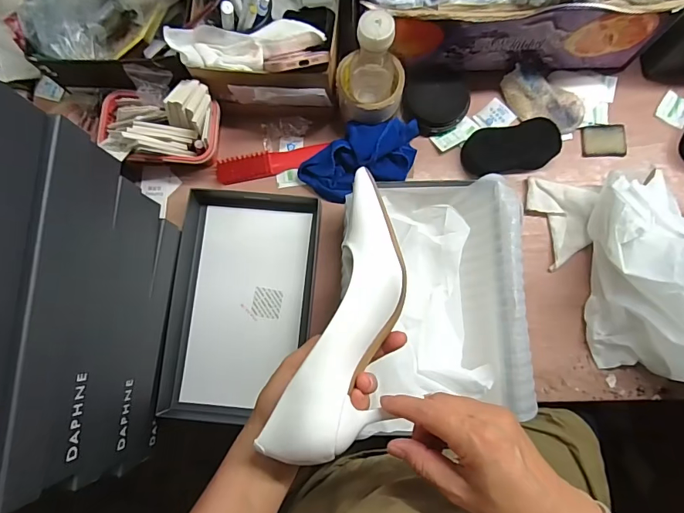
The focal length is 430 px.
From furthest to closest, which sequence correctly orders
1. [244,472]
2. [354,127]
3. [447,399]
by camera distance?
[354,127], [244,472], [447,399]

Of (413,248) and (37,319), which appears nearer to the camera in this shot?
(37,319)

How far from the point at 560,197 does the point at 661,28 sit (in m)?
0.236

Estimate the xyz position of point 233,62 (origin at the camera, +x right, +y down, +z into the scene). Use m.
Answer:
(-0.139, -0.248, 0.553)

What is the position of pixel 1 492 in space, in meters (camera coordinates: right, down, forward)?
(-0.238, 0.165, 0.301)

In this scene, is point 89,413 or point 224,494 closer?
point 224,494

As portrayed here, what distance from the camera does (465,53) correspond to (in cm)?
58.9

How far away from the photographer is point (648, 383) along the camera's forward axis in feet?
1.838

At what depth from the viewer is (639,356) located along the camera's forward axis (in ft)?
1.812

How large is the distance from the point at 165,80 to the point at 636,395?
75.1cm

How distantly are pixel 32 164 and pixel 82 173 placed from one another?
0.052m

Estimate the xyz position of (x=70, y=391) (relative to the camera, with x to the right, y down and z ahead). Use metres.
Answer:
(-0.232, 0.115, 0.369)

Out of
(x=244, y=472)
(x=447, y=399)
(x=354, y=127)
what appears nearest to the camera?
(x=447, y=399)

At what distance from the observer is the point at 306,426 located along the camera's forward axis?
0.317 m

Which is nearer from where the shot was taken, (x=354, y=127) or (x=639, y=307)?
(x=639, y=307)

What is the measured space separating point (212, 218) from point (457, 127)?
382 millimetres

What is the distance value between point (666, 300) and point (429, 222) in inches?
10.96

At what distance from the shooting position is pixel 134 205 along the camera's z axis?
47.4 cm

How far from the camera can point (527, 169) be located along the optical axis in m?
0.611

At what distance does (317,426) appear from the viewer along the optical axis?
31.6 centimetres

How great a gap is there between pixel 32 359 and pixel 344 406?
0.783 ft

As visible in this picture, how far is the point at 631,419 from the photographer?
105.4 centimetres

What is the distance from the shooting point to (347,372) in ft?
1.069
